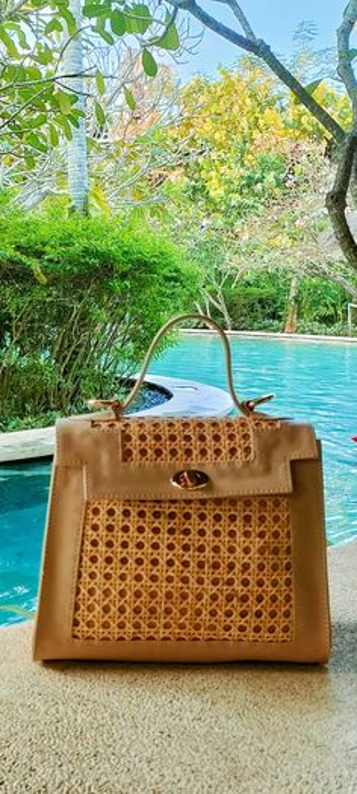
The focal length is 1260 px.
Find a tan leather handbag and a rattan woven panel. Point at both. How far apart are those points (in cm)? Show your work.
Tan leather handbag: at (185, 537), depth ≈ 116.9 cm
Rattan woven panel: at (186, 570), depth ≈ 116.7 cm
Gap across the image ≈ 3.1 cm
Depth gap = 116.9 - 116.7 = 0.2 cm
Distance = √(gap across the image² + depth gap²) = √(3.1² + 0.2²) = 3.1 cm
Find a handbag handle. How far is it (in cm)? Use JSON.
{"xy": [173, 321], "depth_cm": 125.6}
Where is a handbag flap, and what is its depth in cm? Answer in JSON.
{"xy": [183, 450], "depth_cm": 118.6}
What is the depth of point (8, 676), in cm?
117.7
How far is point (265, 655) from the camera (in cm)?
117.8
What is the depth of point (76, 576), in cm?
116.0
